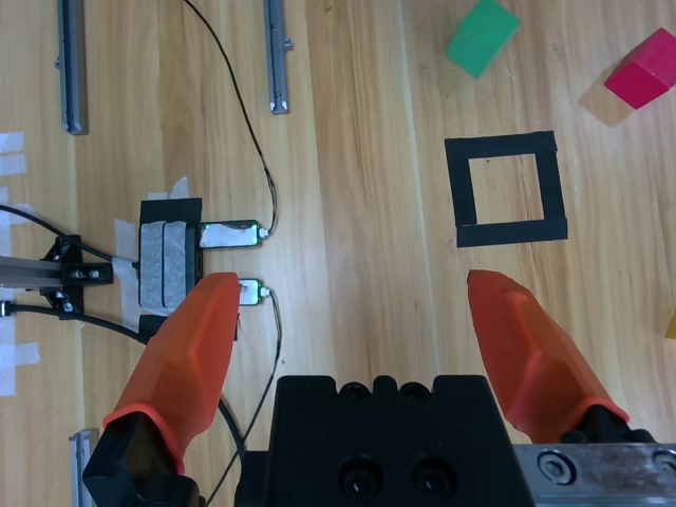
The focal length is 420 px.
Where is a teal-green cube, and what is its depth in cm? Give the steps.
Position in the image: (483, 36)
Opposite edges: (462, 20), (500, 51)
Apparent size = sqrt((500 - 462)**2 + (51 - 20)**2) = 49 px
Real size ~ 4.2 cm
Distance = focal length * real size / apparent size = 420 * 4.2 / 49 = 36.0 cm
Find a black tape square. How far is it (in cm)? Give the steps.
Position in the image: (499, 146)
Opposite edges: (502, 135), (511, 243)
Apparent size = sqrt((511 - 502)**2 + (243 - 135)**2) = 108 px
Real size ~ 10.2 cm
Distance = focal length * real size / apparent size = 420 * 10.2 / 108 = 39.7 cm
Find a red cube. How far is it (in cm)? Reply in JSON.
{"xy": [643, 71], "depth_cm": 34.9}
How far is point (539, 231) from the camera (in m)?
0.376
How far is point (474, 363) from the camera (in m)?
0.367
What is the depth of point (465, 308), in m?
0.371
